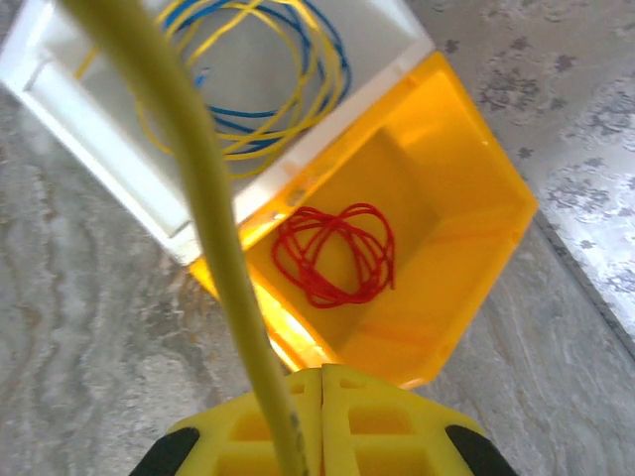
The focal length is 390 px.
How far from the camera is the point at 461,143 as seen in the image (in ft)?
0.809

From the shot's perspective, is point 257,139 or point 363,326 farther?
point 363,326

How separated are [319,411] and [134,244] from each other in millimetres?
179

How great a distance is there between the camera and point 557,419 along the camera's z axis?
0.350 metres

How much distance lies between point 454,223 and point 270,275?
0.473ft

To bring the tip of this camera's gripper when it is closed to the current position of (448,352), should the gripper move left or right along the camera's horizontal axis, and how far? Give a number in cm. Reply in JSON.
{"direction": "right", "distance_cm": 6.7}

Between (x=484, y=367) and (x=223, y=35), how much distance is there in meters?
0.315

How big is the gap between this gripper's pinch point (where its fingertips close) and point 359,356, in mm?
151

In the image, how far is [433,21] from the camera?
318 mm

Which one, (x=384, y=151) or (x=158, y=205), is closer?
(x=158, y=205)

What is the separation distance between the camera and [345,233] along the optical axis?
0.861 ft

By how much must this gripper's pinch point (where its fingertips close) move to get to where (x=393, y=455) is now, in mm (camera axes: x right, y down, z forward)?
(10, -2, -35)

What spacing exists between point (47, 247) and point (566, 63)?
354mm

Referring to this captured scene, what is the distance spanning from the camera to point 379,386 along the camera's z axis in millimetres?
78

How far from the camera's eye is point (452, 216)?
0.968 feet

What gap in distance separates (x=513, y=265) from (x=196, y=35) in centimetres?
31.0

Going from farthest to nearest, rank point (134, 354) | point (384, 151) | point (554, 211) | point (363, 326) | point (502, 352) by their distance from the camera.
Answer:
point (554, 211)
point (502, 352)
point (384, 151)
point (363, 326)
point (134, 354)

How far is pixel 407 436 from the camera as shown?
0.198 feet

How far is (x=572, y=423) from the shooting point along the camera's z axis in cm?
35.9

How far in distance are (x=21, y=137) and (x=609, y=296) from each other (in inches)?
20.34

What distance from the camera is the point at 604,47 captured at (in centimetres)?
25.8

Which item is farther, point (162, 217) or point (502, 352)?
point (502, 352)

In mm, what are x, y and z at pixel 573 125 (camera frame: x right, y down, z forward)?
(203, -90, 306)

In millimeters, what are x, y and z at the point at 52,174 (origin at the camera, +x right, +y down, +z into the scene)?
(-139, -34, 200)

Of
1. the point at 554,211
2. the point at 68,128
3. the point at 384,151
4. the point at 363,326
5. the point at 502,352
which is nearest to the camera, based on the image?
the point at 68,128

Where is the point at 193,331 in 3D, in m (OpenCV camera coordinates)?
(-0.072, 0.054, 0.222)

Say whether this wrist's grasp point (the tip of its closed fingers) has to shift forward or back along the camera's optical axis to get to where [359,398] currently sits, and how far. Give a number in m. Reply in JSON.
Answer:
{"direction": "back", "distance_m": 0.020}
